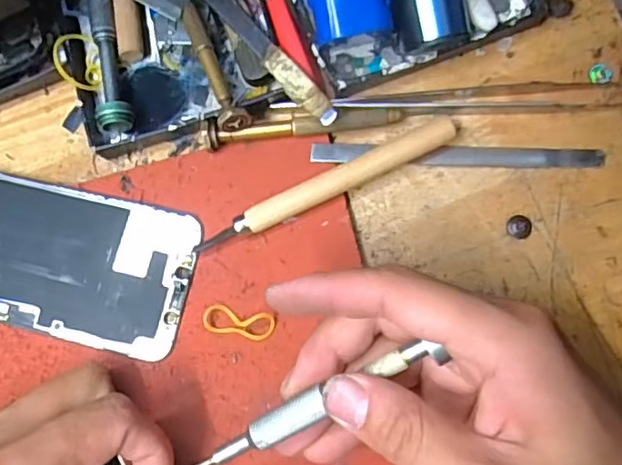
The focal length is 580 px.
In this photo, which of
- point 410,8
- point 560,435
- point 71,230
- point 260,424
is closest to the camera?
point 560,435

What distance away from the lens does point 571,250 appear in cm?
25.6

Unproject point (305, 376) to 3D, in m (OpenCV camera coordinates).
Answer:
(-0.002, 0.053, 0.216)

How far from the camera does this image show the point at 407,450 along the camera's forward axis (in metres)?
0.187

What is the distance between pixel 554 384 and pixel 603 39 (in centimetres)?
17.6

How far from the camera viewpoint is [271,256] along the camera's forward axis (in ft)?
0.871

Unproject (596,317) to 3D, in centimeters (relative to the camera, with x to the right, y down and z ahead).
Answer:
(12.3, 3.7, 25.1)

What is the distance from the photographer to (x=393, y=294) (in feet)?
0.627

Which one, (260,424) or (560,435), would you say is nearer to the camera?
(560,435)

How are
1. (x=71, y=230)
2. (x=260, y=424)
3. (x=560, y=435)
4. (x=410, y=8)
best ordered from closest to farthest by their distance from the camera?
(x=560, y=435)
(x=260, y=424)
(x=410, y=8)
(x=71, y=230)

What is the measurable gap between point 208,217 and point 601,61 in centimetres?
19.4

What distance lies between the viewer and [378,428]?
19.4 cm

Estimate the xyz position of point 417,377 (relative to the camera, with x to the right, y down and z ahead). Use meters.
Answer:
(0.041, 0.056, 0.224)

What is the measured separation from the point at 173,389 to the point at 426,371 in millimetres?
114

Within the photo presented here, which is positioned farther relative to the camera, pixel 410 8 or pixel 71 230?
pixel 71 230

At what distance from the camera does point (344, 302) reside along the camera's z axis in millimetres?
198

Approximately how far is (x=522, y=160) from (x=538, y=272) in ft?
0.168

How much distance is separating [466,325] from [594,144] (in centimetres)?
13.2

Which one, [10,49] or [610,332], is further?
[10,49]

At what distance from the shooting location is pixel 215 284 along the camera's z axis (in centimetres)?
26.6

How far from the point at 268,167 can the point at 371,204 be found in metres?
0.051

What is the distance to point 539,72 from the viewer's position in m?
0.271

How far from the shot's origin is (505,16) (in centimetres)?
27.6
